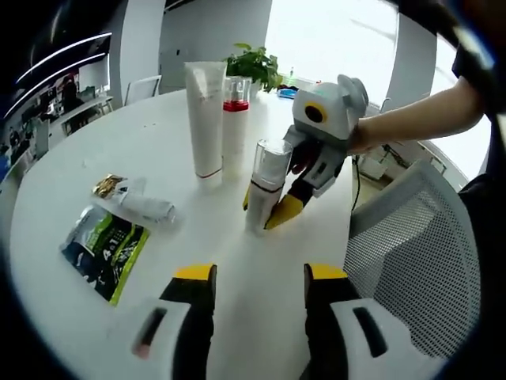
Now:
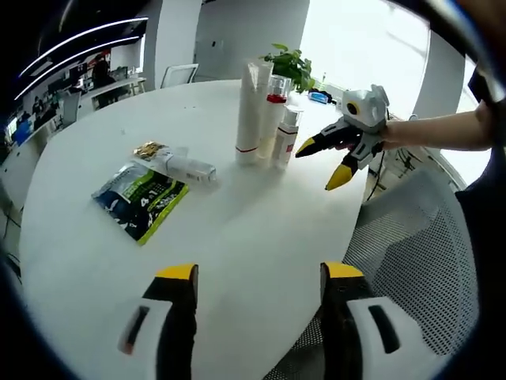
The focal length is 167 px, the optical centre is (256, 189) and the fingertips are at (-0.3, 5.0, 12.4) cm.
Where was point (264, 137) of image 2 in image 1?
[226, 155]
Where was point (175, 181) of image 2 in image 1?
[134, 225]
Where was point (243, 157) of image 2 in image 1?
[206, 182]
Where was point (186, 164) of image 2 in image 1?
[141, 205]
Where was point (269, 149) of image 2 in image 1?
[234, 167]
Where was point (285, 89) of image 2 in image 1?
[245, 92]
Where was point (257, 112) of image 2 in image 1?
[213, 127]
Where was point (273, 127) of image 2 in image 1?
[236, 140]
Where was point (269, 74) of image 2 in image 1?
[223, 78]
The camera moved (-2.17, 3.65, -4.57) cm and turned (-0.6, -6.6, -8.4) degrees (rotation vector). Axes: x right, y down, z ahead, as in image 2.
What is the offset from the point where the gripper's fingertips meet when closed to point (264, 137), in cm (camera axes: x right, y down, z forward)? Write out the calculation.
In image 1: (226, 155)
Lens distortion: too large to triangulate
Depth ≈ 30.3 cm
Right of the camera ≈ 1.5 cm
Down from the camera ≈ -9.7 cm
From the fingertips = (right, down, depth) - fingertips = (1.5, -9.7, 30.3) - (-0.3, 5.0, 12.4) = (1.8, -14.7, 17.9) cm
Would closing now pinch that exact spot? no
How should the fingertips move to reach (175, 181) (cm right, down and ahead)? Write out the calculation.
In image 1: (134, 225)
Lens distortion: too large to triangulate
Depth ≈ 24.8 cm
Right of the camera ≈ -13.2 cm
Down from the camera ≈ -1.2 cm
From the fingertips = (right, down, depth) - fingertips = (-13.2, -1.2, 24.8) - (-0.3, 5.0, 12.4) = (-12.9, -6.2, 12.4) cm
Would closing now pinch that exact spot? no
